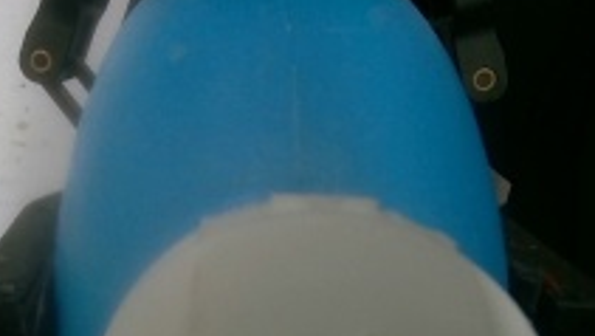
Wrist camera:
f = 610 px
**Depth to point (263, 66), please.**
73 mm, roughly.

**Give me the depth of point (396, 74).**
I'd say 77 mm.

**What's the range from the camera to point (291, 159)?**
66 mm or so.

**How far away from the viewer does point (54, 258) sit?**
78 mm.

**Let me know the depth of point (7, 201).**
Looks like 323 mm.

